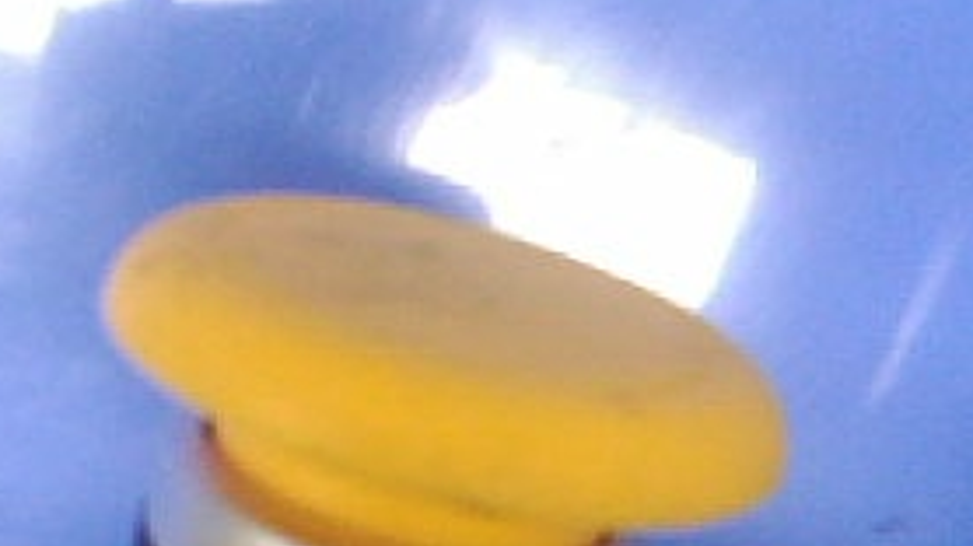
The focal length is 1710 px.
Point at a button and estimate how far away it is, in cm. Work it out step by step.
Pixel: (439, 376)
Endpoints: (111, 325), (779, 479)
Span in the image = √((779 - 111)² + (479 - 325)²) = 686 px
Physical span ≈ 4.4 cm
Distance = focal length × physical span / span in the image = 1710 × 4.4 / 686 = 11.0 cm
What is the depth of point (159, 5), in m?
0.164
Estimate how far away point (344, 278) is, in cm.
11.4
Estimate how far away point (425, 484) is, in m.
0.100
